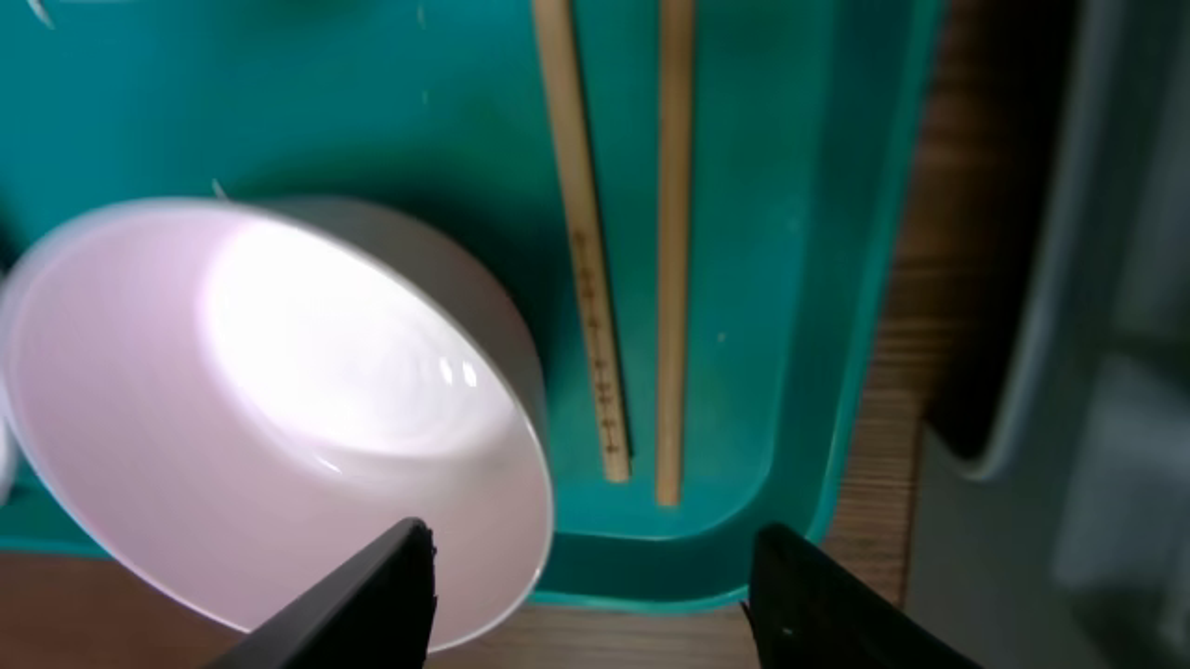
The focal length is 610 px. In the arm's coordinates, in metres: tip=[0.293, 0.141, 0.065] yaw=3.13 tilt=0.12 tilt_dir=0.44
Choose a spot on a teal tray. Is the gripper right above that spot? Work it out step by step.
Teal tray: at (365, 99)
Going straight down, the gripper lands at: (620, 345)
Error right in the picture ≈ -0.060 m
Error up in the picture ≈ 0.058 m
Picture right, in the arm's axes = (cos(yaw), sin(yaw)) = (cos(3.13), sin(3.13)) = (-1.000, 0.012)
Picture up, in the arm's axes = (-sin(yaw), cos(yaw)) = (-0.012, -1.000)
Move = error right × picture right + error up × picture up = -0.060 × (-1.000, 0.012) + 0.058 × (-0.012, -1.000) = (0.059, -0.059) m
Target = tip + move = (0.293, 0.141) + (0.059, -0.059) = (0.352, 0.082) m
Distance to move = √(0.059² + (-0.059)²) = 0.083 m
Lined up (within 0.02 m)? 0.083 ≥ 0.02, so no
